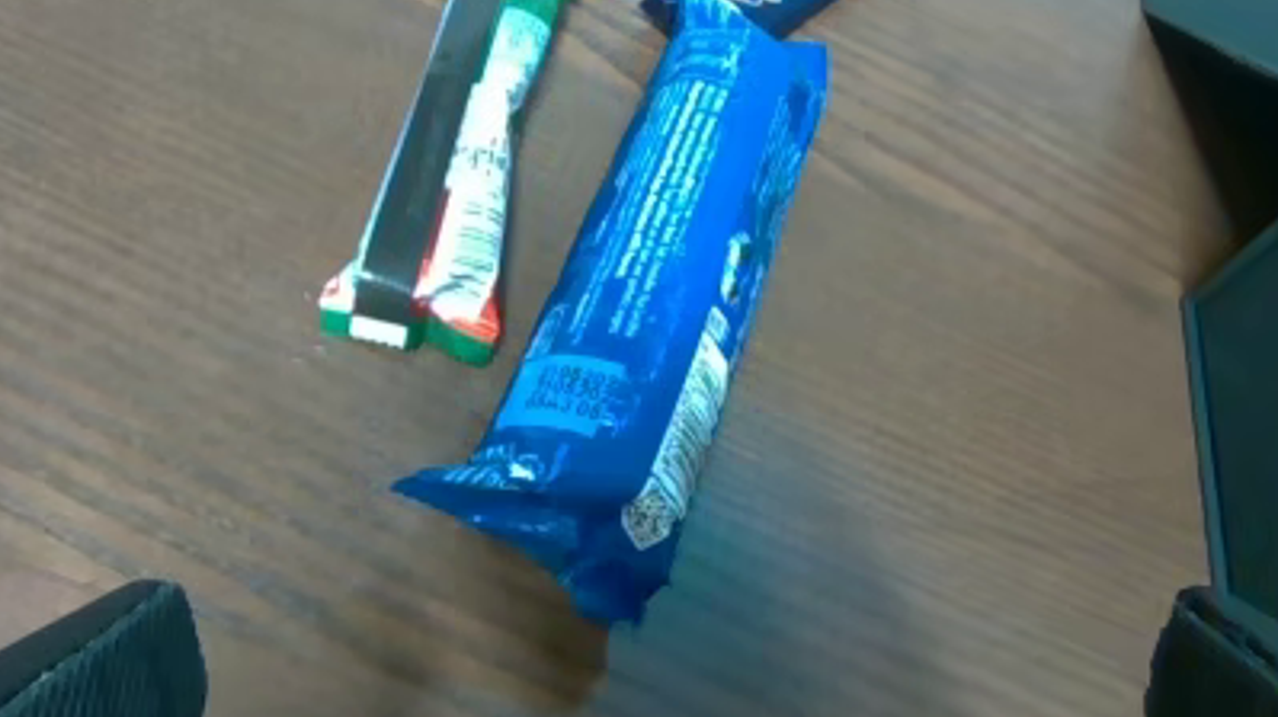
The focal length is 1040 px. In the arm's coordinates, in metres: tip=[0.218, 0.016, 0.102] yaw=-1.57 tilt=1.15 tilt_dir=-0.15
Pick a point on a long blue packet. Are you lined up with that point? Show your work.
Long blue packet: at (571, 484)
Spot straight below the gripper: below the picture
Error right in the picture ≈ 0.008 m
Error up in the picture ≈ 0.054 m
Picture right, in the arm's axes = (cos(yaw), sin(yaw)) = (cos(-1.57), sin(-1.57)) = (0.001, -1.000)
Picture up, in the arm's axes = (-sin(yaw), cos(yaw)) = (1.000, 0.001)
Move = error right × picture right + error up × picture up = 0.008 × (0.001, -1.000) + 0.054 × (1.000, 0.001) = (0.054, -0.008) m
Target = tip + move = (0.218, 0.016) + (0.054, -0.008) = (0.272, 0.008) m
Distance to move = √(0.054² + (-0.008)²) = 0.055 m
Lined up (within 0.02 m)? 0.055 ≥ 0.02, so no
